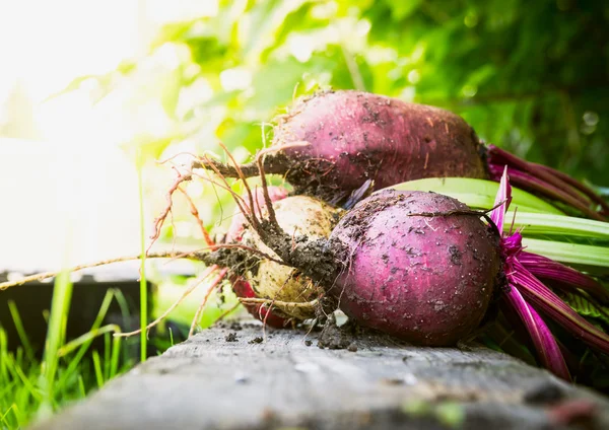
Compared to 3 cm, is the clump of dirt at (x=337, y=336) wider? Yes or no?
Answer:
no
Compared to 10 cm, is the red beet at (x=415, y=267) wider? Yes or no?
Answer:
no
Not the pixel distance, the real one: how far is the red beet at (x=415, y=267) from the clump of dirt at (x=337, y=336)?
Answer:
About 4.8 cm apart.
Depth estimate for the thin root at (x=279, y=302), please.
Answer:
I'd say 36.6 cm.
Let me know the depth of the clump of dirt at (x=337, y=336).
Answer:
That's 33.2 cm.
